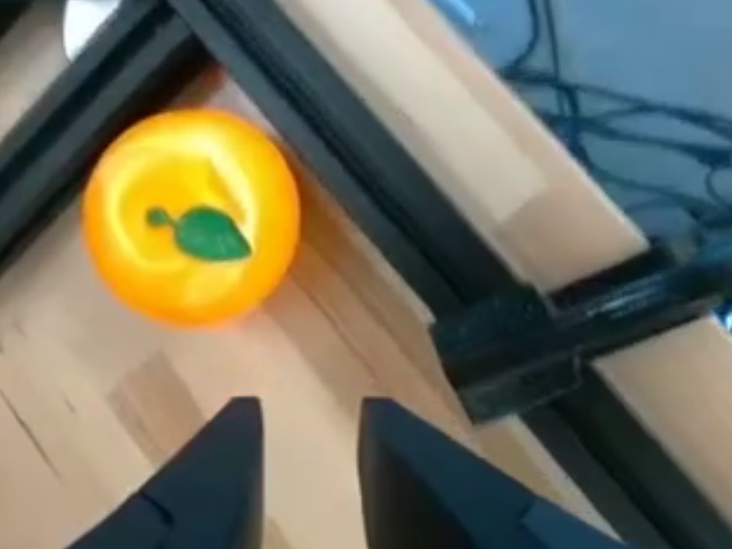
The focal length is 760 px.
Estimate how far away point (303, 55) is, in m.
0.179
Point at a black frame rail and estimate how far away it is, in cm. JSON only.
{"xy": [198, 15], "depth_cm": 18.7}
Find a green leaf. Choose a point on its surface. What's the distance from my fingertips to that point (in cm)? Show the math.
Where the fingertips would meet: pixel (325, 438), depth: about 11.0 cm
Green leaf: pixel (209, 240), depth: about 16.5 cm
Ahead = object depth - fingertip depth = 16.5 - 11.0 = 5.5 cm
Right of the fingertips: about -2.0 cm
Down from the fingertips: about -3.3 cm
Distance = sqrt(ahead^2 + right^2 + down^2) = sqrt(5.5^2 + (-2.0)^2 + (-3.3)^2) = 6.7 cm
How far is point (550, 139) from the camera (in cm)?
18.0
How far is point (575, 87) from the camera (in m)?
0.865
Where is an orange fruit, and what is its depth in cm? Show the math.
Position in the image: (188, 200)
Opposite edges: (83, 217), (299, 217)
Size in the image = 299 - 83 = 216 px
Real size: about 4.9 cm
Distance from the camera = focal length * real size / size in the image = 760 * 4.9 / 216 = 17.2 cm
